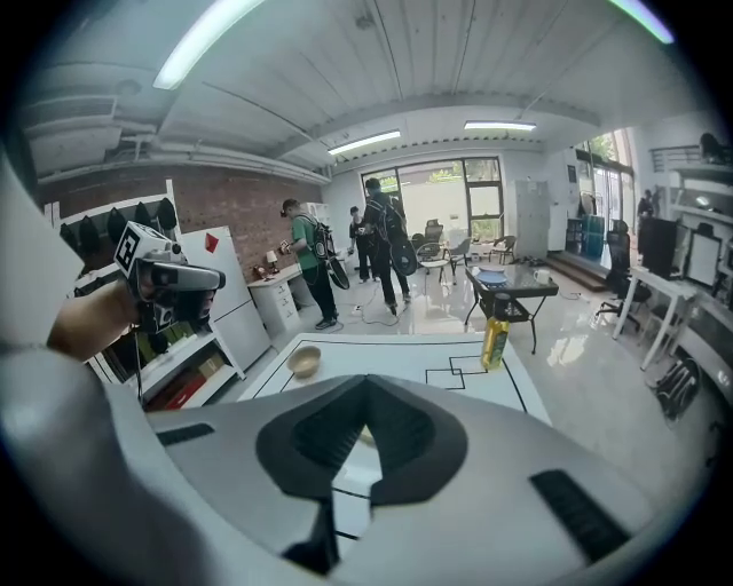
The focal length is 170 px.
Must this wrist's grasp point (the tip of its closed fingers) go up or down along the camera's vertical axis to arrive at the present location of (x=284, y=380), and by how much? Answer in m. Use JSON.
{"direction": "down", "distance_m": 0.232}

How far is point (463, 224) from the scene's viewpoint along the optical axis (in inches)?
147.91

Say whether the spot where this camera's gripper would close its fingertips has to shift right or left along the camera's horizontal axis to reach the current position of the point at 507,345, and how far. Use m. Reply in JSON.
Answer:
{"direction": "right", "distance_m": 0.446}

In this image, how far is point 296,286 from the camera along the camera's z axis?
116.59 inches

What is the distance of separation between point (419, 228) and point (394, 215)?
8.014 ft

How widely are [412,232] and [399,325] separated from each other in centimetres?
293.6

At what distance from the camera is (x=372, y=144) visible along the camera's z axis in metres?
2.976

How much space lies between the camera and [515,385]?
0.306 meters

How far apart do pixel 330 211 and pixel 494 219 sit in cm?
416.3

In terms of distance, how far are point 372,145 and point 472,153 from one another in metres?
2.329

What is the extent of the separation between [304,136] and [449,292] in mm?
3330

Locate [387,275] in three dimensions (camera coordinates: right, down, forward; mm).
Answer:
(298, -192, 2280)

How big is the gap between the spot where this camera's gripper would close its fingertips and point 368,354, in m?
0.463

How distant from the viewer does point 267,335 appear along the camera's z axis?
75.45 inches

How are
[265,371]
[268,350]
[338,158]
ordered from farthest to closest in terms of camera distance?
1. [338,158]
2. [268,350]
3. [265,371]

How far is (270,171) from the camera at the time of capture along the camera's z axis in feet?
7.725

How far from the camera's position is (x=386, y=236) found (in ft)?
6.654

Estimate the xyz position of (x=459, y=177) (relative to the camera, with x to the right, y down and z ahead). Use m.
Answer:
(2.244, -2.658, 3.378)

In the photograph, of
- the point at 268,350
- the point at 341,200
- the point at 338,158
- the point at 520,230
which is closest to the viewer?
the point at 268,350

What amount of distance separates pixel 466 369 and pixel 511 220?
437.2 centimetres

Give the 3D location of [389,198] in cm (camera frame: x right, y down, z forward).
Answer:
(29.5, -109.3, 191.8)

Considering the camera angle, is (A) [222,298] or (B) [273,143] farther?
(B) [273,143]

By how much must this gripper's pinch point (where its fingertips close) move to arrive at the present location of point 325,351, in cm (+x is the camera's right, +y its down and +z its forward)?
(-13.3, 16.9, 47.9)

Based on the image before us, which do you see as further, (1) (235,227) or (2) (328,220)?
(2) (328,220)

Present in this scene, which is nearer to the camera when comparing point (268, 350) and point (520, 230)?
point (268, 350)

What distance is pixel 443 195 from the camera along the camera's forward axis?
11.912 feet

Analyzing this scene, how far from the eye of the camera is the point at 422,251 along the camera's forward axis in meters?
3.551
